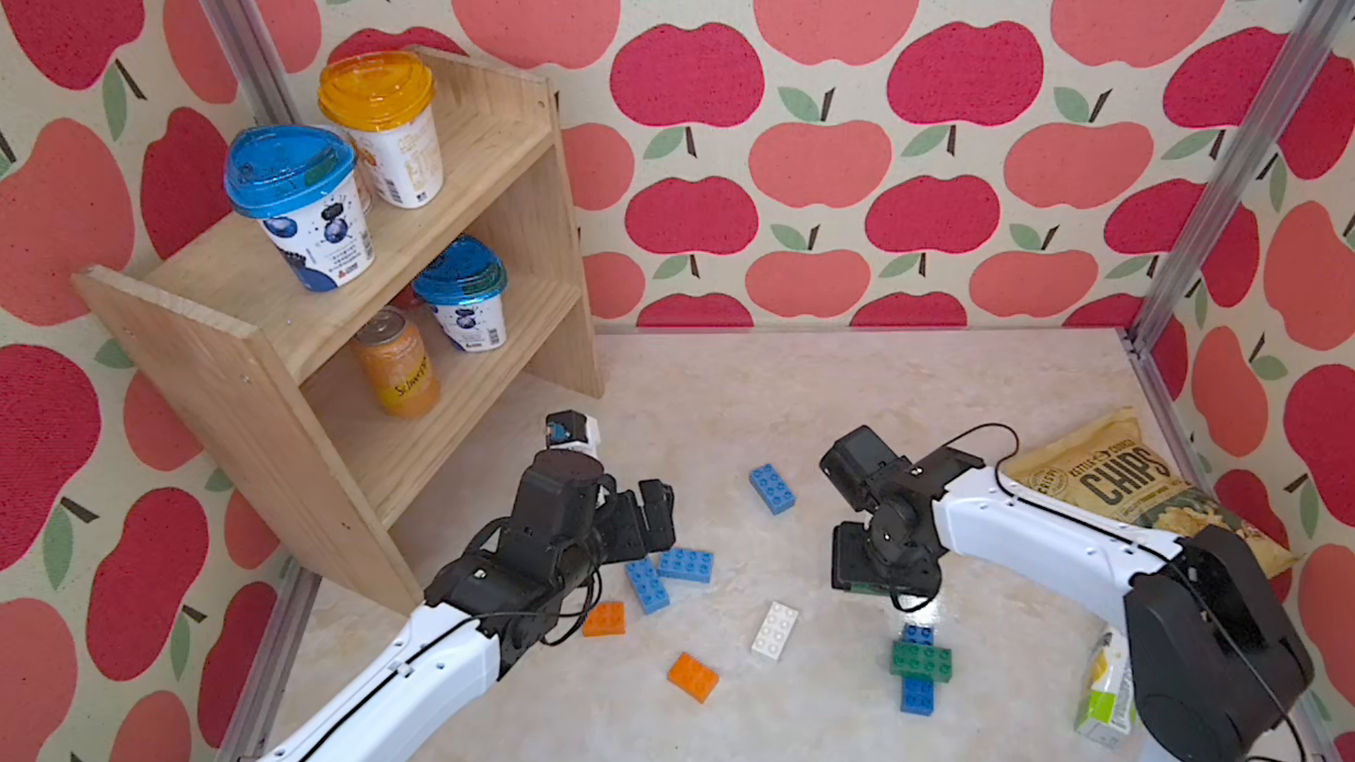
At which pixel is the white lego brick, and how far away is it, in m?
(772, 639), 0.911 m
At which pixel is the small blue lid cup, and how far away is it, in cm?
(463, 284), 84.9 cm
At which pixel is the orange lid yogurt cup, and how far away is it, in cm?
(382, 95), 66.3 cm
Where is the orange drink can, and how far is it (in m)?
(399, 367), 0.799 m
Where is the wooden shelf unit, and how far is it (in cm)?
(362, 416), 85.8 cm
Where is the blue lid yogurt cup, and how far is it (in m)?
(309, 197), 0.596 m
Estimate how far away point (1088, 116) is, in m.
1.013
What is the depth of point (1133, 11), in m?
0.910
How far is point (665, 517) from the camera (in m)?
0.752
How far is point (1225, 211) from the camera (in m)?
1.072
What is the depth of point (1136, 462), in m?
0.986
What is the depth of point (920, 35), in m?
0.941
